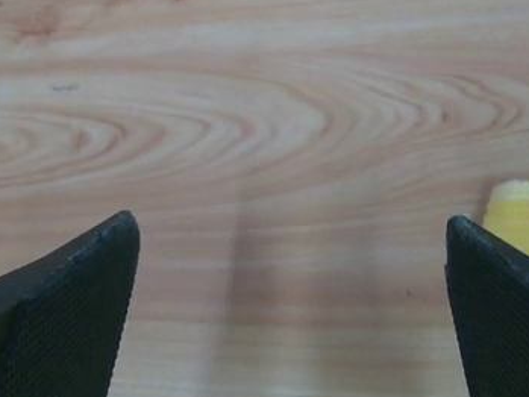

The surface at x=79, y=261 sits 116 mm from the camera.
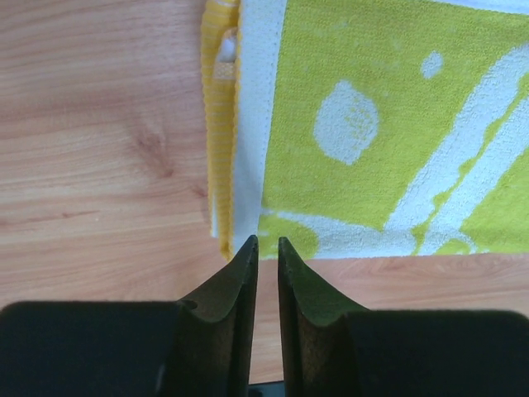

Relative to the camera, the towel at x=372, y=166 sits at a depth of 157 mm.
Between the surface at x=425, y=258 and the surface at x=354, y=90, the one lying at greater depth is the surface at x=425, y=258.
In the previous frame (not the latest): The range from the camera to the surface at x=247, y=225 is 225 mm.
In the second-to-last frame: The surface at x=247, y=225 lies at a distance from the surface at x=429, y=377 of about 83 mm.
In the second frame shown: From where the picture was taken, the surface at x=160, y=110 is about 144 mm away.
